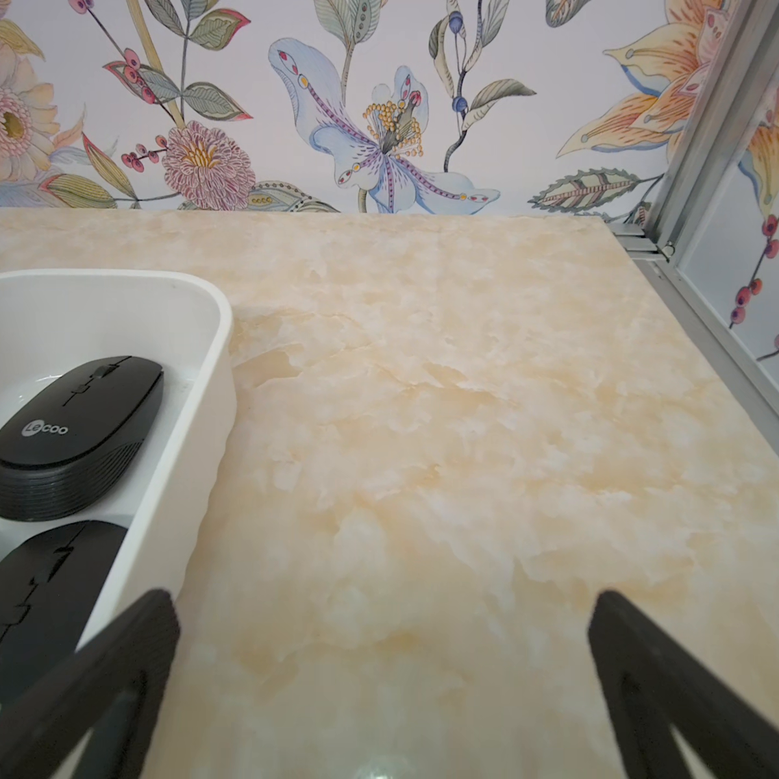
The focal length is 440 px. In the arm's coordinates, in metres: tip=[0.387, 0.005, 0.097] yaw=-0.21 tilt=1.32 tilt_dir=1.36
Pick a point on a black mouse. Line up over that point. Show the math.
Black mouse: at (61, 450)
Going straight down, the gripper lands at: (382, 731)
Gap right in the picture ~ -0.145 m
Gap up in the picture ~ 0.088 m
Picture right, in the arm's axes = (cos(yaw), sin(yaw)) = (cos(-0.21), sin(-0.21)) = (0.978, -0.208)
Picture up, in the arm's axes = (-sin(yaw), cos(yaw)) = (0.208, 0.978)
Move = gap right * picture right + gap up * picture up = -0.145 * (0.978, -0.208) + 0.088 * (0.208, 0.978) = (-0.124, 0.116) m
Target = tip + move = (0.387, 0.005) + (-0.124, 0.116) = (0.263, 0.121) m
Distance to move = sqrt((-0.124)**2 + 0.116**2) = 0.170 m
Lined up already (within 0.02 m)? 0.170 >= 0.02, so no
